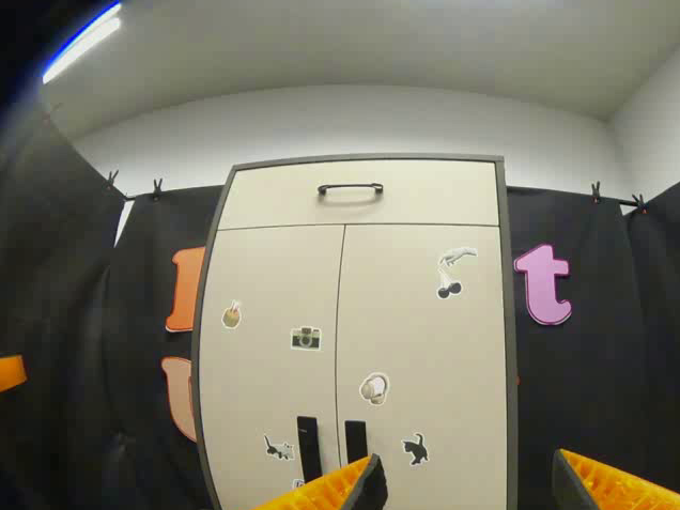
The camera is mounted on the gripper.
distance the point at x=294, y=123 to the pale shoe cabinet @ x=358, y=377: 224.7 cm
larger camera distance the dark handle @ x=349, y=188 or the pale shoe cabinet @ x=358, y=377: The dark handle
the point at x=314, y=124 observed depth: 228.9 cm
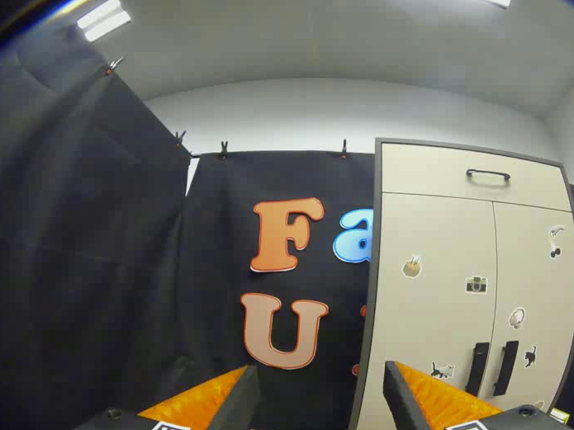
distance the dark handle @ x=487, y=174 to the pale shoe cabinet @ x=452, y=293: 34.3 cm
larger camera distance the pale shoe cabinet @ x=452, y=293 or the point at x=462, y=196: The point at x=462, y=196
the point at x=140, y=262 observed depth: 77.3 cm
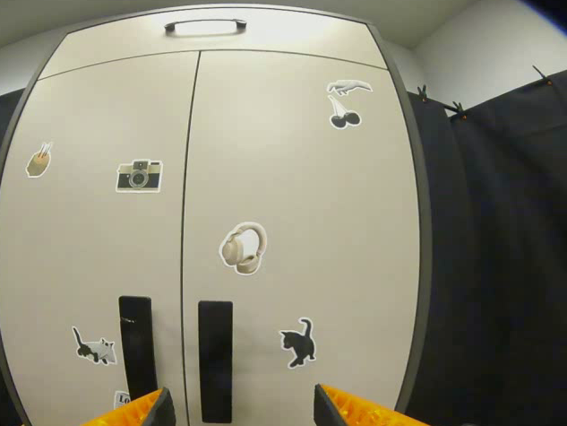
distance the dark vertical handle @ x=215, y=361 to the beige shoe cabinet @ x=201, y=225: 16.4 cm
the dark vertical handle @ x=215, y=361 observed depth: 24.8 cm
